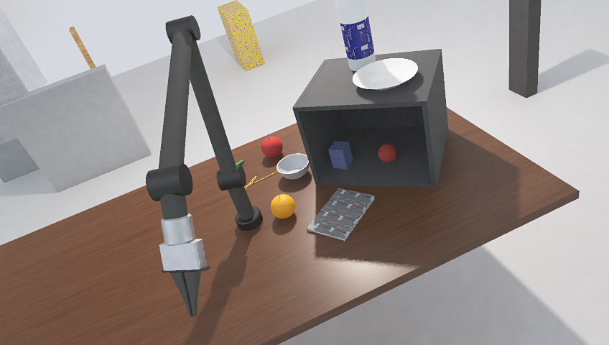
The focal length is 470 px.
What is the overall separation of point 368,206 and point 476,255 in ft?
3.28

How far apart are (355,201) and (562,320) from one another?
104.5 cm

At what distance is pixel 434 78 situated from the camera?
4.434 ft

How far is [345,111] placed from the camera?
1731mm

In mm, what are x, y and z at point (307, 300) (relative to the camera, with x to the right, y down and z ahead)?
(6, 325, 1193)

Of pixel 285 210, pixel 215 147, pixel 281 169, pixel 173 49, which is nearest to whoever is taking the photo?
pixel 173 49

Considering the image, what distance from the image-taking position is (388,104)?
1.28 meters

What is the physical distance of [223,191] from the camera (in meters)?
1.68

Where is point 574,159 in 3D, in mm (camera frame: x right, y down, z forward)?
(1447, -71, 2508)

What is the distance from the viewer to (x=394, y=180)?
1460 millimetres

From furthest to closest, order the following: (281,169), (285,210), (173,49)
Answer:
(281,169) > (285,210) > (173,49)

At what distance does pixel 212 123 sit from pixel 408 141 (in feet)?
2.26

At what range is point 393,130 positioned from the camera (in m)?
1.69

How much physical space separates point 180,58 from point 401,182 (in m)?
0.74

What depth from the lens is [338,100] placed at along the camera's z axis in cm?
136.5

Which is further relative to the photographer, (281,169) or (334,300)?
(281,169)

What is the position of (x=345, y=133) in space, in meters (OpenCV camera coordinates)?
(0.152, -0.147, 1.754)

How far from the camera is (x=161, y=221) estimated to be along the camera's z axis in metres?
0.93

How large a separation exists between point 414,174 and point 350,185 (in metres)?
0.21

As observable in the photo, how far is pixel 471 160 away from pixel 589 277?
0.93m

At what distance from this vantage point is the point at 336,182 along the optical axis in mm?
1532

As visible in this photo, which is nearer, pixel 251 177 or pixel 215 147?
pixel 215 147
